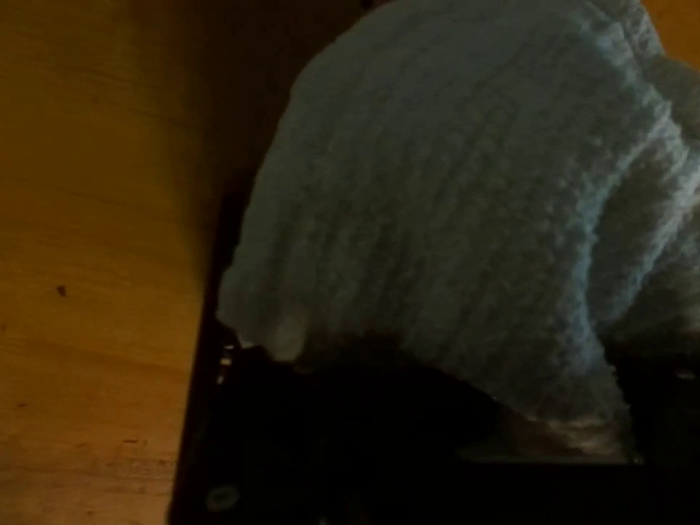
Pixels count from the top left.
What's the depth of the point at (x=72, y=486) in this frame?
[a] 0.553 m [b] 1.196 m [c] 0.255 m [d] 2.589 m
c
How far into the scene is the point at (x=74, y=75), counting from the camera?
[a] 0.067 m [b] 0.396 m [c] 0.121 m [d] 0.219 m
d
Is it more than 0.096 m from the camera to the point at (x=157, y=87)?
[a] Yes [b] No
a
depth of the point at (x=218, y=76)
[a] 1.012 m [b] 0.480 m [c] 2.137 m [d] 0.227 m
d
